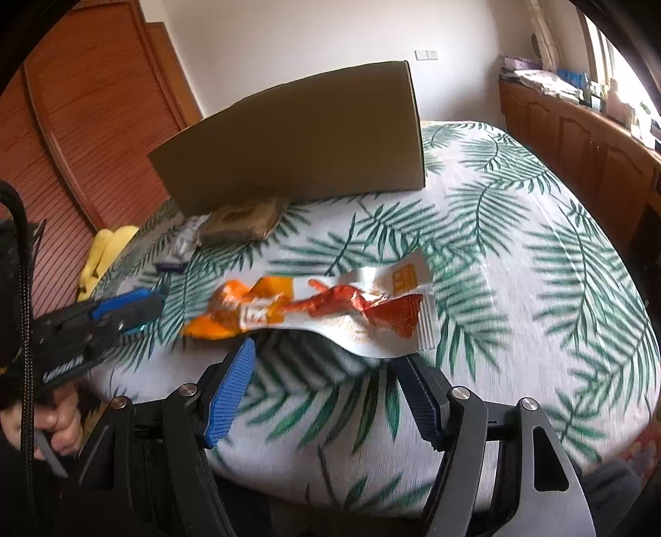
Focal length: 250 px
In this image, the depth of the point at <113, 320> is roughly 5.1 in.
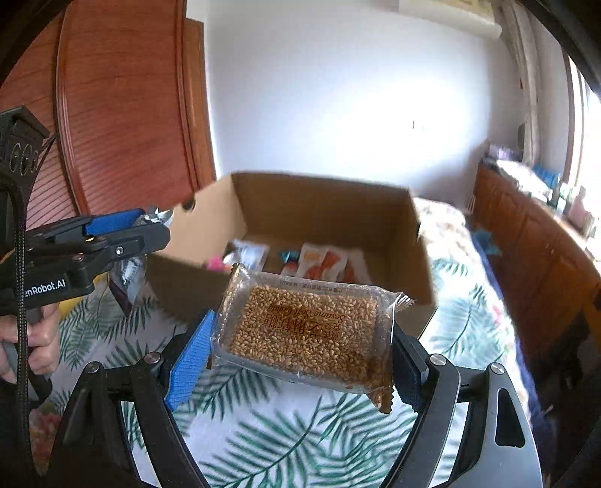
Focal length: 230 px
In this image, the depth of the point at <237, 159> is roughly 83.2 in.
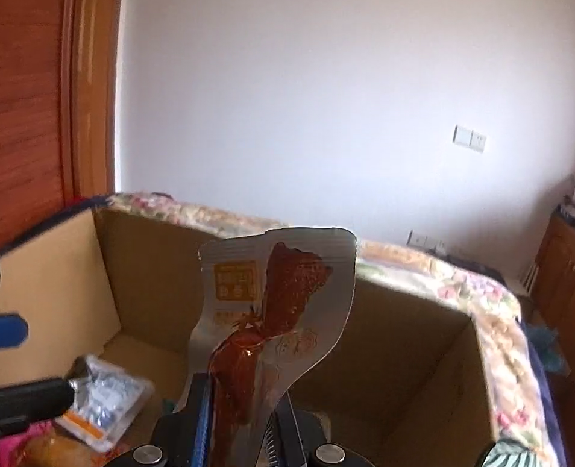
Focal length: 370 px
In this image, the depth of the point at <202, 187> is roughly 81.7 in.
